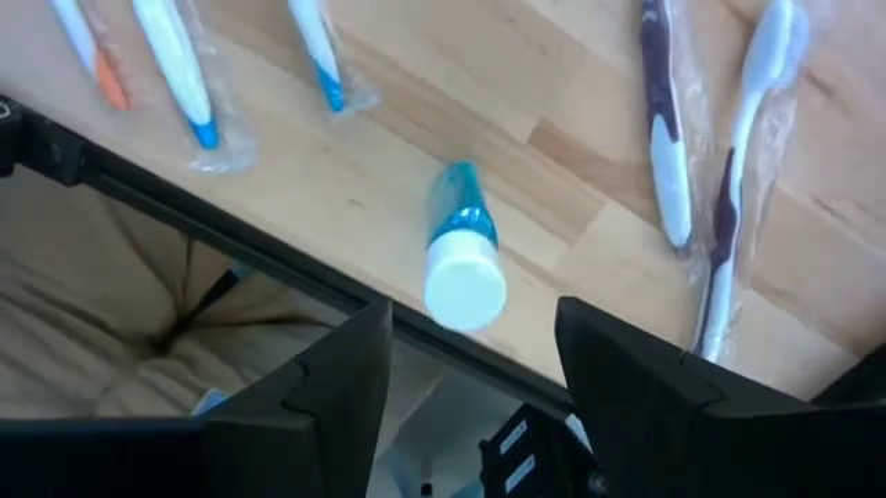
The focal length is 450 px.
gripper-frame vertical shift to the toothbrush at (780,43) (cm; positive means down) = -6.8
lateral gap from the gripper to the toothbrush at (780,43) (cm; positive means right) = +12.1
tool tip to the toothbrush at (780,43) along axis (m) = 0.093
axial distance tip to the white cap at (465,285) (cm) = 0.8
